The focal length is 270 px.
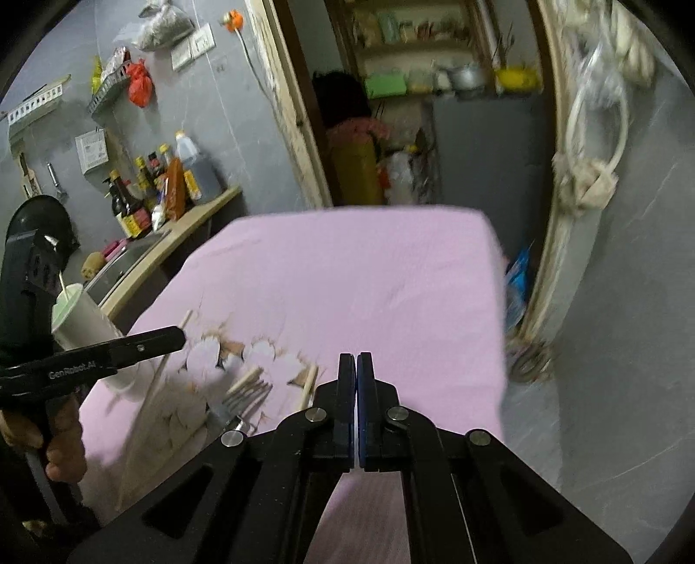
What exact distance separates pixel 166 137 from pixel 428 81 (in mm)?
1535

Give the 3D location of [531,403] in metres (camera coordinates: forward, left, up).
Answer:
(0.711, -0.632, -0.385)

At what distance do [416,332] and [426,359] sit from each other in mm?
28

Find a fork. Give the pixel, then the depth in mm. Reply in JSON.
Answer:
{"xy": [243, 401], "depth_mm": 190}

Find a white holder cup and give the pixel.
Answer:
[82,321]

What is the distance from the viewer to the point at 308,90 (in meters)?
0.58

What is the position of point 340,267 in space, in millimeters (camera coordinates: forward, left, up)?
(293, 9, 28)

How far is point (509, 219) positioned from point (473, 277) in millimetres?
938

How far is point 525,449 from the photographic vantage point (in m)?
0.60

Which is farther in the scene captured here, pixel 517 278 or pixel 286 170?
pixel 517 278

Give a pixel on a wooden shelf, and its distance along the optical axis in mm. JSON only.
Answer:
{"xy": [190, 216], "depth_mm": 633}

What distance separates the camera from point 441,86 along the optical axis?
1.21 m

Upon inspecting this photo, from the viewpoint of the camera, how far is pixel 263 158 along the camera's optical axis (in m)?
0.65

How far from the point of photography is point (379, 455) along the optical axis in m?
0.07

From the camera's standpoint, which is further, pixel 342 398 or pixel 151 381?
pixel 151 381

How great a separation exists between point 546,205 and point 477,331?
70.6 cm

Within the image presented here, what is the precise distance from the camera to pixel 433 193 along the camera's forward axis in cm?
134.6

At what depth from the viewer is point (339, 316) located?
0.24 metres

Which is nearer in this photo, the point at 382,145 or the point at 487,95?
the point at 487,95

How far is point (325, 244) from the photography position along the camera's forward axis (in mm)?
333
